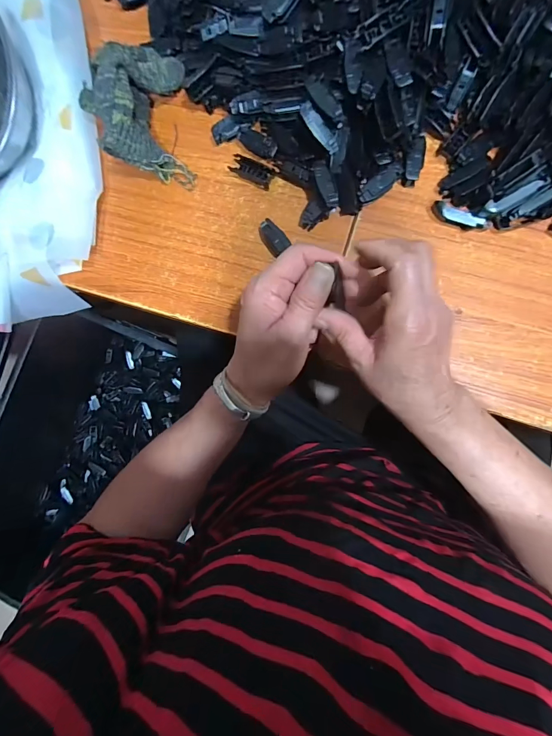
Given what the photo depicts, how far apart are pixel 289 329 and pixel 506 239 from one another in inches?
10.00

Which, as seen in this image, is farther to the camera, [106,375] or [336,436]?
[106,375]

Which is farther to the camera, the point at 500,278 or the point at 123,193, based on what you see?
the point at 123,193

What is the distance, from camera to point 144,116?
37.5cm

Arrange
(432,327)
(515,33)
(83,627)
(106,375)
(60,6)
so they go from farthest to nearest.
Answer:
(106,375) > (60,6) > (515,33) > (432,327) > (83,627)

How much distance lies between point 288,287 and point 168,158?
238 millimetres

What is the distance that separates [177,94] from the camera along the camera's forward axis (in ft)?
1.277

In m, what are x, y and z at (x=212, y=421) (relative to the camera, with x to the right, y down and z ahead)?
(-0.053, 0.044, 0.291)

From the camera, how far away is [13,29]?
14.31 inches

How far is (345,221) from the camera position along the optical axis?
362 millimetres

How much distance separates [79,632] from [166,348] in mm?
545

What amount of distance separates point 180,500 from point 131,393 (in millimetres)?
677

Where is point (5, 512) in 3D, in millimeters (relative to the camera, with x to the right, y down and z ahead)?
(-619, 330, 804)

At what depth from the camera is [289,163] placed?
1.179 feet

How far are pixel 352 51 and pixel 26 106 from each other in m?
0.342

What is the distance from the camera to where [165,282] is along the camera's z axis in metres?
0.385

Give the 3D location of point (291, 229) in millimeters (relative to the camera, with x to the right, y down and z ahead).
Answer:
(17, -146, 370)

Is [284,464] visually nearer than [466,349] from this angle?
No

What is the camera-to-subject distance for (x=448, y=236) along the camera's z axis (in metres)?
0.348

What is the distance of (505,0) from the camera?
292mm

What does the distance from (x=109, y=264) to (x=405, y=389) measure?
1.132 feet

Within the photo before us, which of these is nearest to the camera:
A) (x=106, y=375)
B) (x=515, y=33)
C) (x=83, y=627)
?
(x=83, y=627)

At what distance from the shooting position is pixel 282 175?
370 mm
